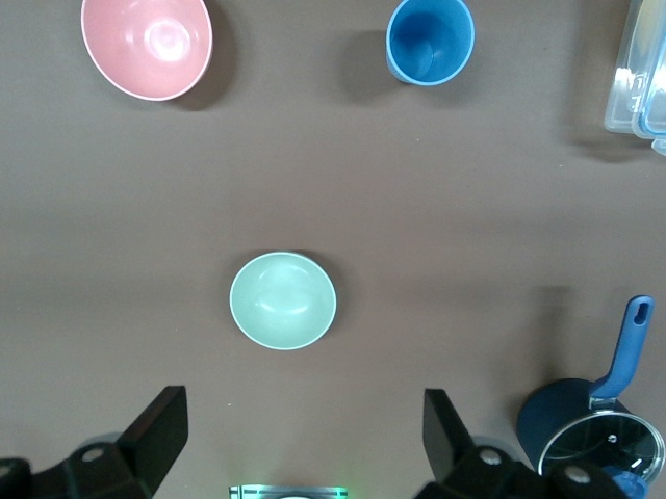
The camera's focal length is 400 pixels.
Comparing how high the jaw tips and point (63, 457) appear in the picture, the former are higher.
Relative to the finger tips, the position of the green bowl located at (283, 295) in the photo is higher.
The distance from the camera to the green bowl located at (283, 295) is 561 millimetres.
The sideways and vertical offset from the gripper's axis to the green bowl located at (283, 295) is 58 millimetres to the left and 48 millimetres down.
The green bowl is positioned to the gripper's left.
